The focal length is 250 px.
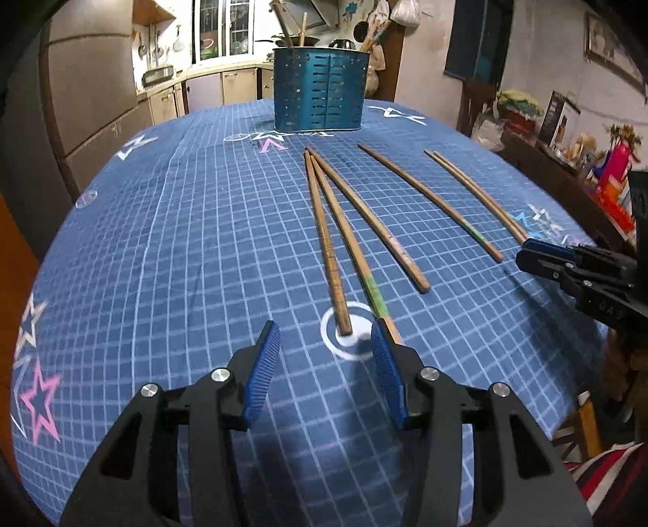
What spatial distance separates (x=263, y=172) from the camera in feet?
0.810

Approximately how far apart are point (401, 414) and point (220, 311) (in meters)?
0.113

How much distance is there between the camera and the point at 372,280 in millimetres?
152

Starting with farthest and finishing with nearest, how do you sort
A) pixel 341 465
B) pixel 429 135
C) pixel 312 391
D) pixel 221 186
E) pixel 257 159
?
pixel 429 135, pixel 257 159, pixel 221 186, pixel 312 391, pixel 341 465

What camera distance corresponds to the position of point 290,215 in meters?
0.198

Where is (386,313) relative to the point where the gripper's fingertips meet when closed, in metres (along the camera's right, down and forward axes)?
(0.035, -0.009, 0.007)

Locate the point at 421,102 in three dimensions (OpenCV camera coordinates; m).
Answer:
(0.603, -1.039, 1.222)

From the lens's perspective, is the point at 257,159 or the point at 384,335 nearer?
the point at 384,335

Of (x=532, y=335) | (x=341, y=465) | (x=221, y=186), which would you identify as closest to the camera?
(x=341, y=465)

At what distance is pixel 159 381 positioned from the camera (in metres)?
0.102

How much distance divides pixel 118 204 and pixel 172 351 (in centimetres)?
22.3

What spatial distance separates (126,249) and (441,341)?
9.84 inches

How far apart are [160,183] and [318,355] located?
26.8cm

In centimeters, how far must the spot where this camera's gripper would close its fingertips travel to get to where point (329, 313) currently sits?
1.4

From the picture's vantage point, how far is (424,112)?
4.207 feet

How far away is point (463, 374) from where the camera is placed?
0.115 metres

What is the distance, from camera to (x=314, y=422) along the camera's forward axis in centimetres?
9.9

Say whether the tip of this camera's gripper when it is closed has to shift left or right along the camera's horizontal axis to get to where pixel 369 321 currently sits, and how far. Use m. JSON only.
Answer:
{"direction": "right", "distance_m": 0.025}

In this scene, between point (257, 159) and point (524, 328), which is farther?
point (257, 159)

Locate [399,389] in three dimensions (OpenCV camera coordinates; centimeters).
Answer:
(2.4, 3.9, 7.1)

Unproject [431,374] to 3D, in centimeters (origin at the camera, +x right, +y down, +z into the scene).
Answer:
(3.6, 3.6, 7.3)

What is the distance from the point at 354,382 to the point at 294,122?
36.0 cm

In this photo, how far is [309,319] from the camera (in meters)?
0.137

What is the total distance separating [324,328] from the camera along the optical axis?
0.438 feet

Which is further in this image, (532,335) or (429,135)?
(429,135)

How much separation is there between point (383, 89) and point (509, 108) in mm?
1142

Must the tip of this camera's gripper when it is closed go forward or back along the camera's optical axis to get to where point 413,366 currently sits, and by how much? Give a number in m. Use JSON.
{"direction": "back", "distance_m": 0.048}
